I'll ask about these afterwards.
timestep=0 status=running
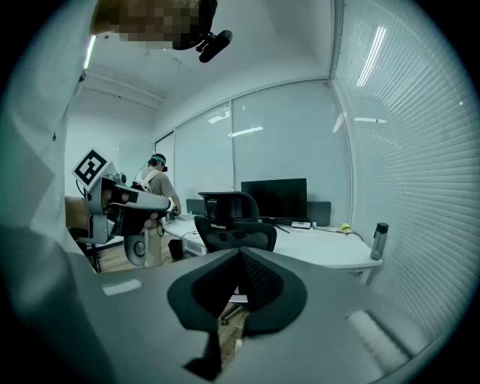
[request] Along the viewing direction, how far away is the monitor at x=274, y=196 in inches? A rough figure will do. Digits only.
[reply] 40
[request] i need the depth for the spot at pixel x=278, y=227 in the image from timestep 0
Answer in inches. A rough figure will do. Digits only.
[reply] 41
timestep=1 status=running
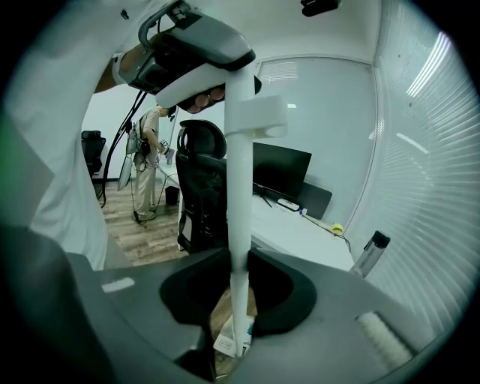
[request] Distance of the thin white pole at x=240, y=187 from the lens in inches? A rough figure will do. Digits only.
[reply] 4
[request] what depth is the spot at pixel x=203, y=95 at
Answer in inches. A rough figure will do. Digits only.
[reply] 4
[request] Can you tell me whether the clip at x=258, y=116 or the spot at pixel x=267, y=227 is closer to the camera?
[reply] clip at x=258, y=116
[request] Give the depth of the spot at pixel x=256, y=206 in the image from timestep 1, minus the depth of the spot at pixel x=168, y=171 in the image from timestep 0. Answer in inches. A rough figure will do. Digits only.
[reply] -53
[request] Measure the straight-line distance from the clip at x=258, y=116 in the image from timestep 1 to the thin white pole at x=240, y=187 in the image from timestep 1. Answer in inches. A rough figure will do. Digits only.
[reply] 2
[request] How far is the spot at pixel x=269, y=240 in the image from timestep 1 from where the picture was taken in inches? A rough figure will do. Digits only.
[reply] 17
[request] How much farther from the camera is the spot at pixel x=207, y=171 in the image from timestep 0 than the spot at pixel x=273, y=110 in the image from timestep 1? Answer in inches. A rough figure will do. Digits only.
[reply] 59
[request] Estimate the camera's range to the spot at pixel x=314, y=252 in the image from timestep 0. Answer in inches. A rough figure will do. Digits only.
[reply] 22
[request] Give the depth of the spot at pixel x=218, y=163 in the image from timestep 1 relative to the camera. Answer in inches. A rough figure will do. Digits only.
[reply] 16
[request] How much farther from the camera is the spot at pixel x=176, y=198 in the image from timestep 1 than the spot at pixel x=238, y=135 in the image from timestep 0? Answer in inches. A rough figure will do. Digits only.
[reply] 29
